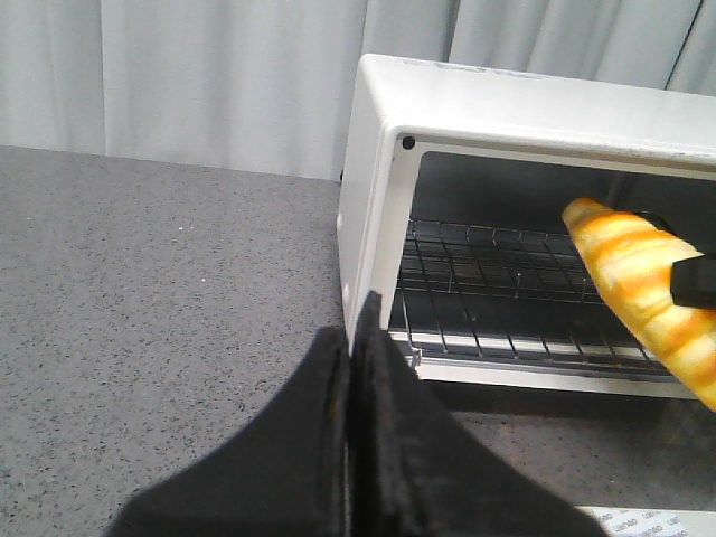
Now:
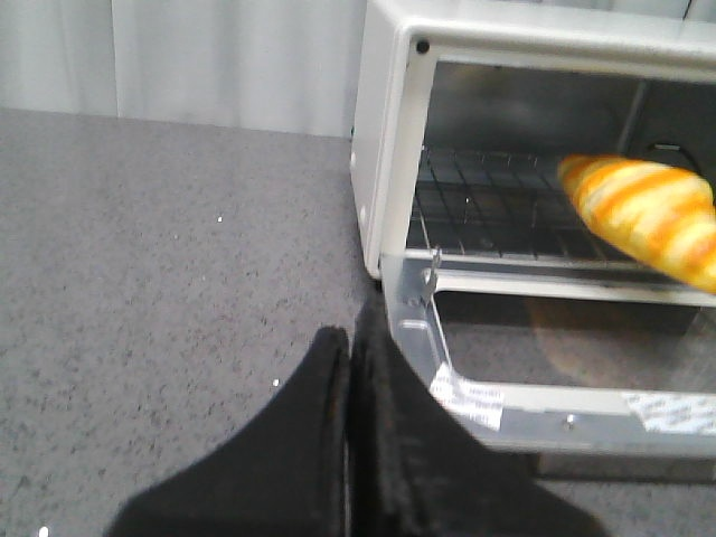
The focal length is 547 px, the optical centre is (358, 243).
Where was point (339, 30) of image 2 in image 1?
[332, 78]
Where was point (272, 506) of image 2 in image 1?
on the gripper
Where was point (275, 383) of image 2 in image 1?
hidden
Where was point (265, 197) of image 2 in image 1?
[250, 251]
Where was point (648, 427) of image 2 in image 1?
out of view
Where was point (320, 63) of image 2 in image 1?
[312, 108]
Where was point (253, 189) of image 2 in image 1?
[238, 241]
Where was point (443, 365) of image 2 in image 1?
hidden
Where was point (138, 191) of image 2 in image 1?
[120, 242]
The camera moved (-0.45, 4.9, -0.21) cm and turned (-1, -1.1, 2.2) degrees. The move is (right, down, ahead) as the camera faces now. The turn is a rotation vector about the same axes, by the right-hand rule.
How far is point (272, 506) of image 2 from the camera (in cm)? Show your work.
Match in image 1: it moves with the camera, so can't triangulate
Depth by eye ≈ 5.6 cm
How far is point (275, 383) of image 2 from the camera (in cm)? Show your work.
Match in image 1: hidden, so can't triangulate
Depth by eye ≈ 32.7 cm
